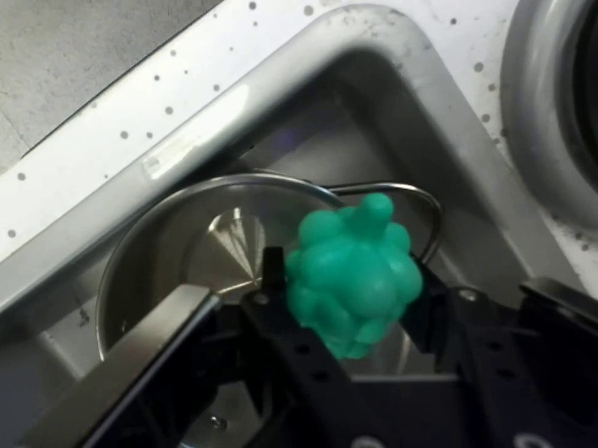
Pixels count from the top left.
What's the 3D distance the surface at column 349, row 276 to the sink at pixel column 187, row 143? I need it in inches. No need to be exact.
Roughly 3 inches in a straight line.

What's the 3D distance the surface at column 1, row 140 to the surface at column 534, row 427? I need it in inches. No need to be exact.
Roughly 32 inches in a straight line.

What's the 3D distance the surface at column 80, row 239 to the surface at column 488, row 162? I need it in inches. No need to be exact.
Roughly 6 inches in a straight line.

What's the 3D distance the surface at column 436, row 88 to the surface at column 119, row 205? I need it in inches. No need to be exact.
Roughly 5 inches in a straight line.

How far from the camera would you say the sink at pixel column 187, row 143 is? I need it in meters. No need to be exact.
I'd estimate 0.16 meters.

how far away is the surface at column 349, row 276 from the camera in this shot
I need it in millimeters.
Around 128 millimeters.

